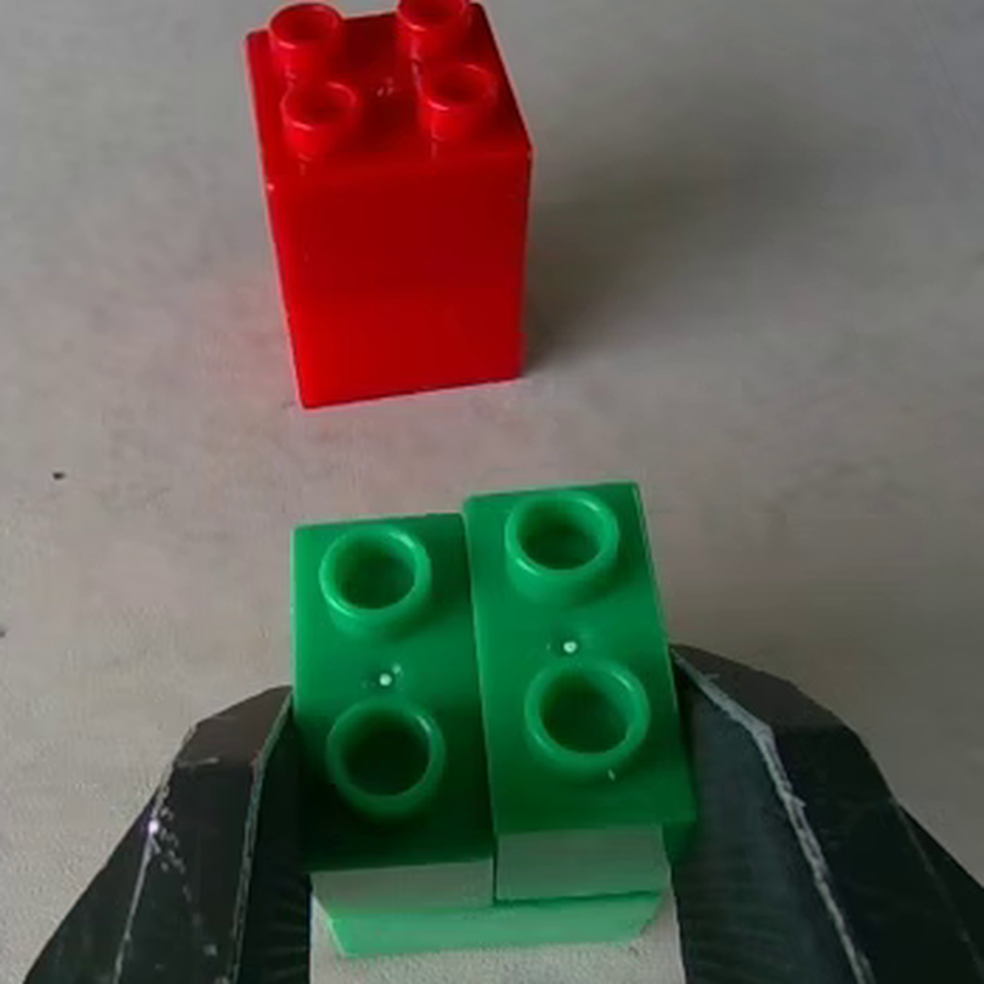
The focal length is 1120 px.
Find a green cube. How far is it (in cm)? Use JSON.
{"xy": [590, 782], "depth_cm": 9.1}
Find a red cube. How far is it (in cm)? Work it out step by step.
Position in the image: (396, 142)
Opposite edges: (268, 210), (528, 173)
Span in the image = √((528 − 268)² + (210 − 173)²) = 263 px
True span ≈ 3.0 cm
Depth = focal length × true span / span in the image = 1120 × 3.0 / 263 = 12.8 cm
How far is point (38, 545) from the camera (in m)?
0.148
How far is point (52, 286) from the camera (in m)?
0.172
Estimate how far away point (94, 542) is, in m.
0.147
